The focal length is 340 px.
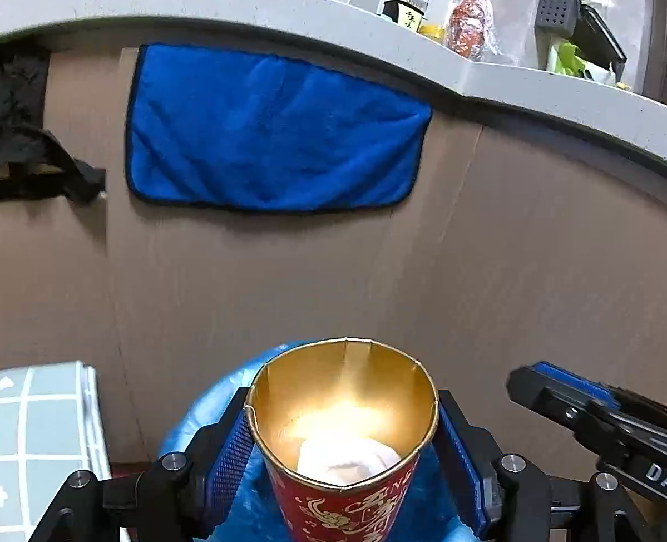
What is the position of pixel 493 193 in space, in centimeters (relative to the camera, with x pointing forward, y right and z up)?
(37.5, 19.1, 9.7)

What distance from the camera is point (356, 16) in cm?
29.0

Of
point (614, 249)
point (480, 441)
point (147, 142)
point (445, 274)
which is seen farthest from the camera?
point (445, 274)

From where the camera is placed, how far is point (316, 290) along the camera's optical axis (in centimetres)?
47.7

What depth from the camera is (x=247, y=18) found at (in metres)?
0.255

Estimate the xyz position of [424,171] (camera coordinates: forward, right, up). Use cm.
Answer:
(45.1, 12.5, 14.1)

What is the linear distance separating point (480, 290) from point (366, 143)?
0.225 metres

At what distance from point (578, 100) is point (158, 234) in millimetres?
464

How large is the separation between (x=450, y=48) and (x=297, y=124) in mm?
449

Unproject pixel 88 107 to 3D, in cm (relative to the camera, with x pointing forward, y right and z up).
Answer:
(24.6, -24.2, 17.0)

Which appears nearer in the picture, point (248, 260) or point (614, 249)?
point (614, 249)

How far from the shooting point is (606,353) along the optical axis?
0.241 metres

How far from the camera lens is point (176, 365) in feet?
1.431

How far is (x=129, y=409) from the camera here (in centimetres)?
43.4

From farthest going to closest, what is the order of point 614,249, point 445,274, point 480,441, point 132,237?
point 445,274, point 132,237, point 614,249, point 480,441

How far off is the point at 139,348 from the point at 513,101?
556 millimetres

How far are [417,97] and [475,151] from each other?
10.1 cm

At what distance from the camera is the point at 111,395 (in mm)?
409

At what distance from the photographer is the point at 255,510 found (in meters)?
0.162

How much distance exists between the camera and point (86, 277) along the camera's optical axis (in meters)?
0.324

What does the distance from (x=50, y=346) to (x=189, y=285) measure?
0.739 ft

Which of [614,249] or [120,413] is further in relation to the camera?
[120,413]

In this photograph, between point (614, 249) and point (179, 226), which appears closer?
point (614, 249)
